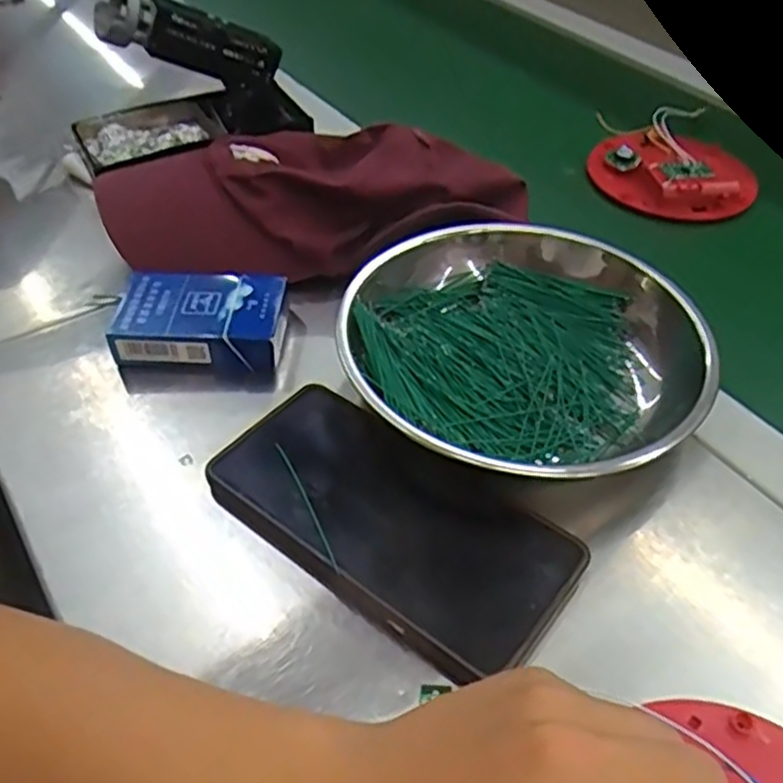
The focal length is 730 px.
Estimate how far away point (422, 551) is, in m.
0.323
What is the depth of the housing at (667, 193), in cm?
55.8
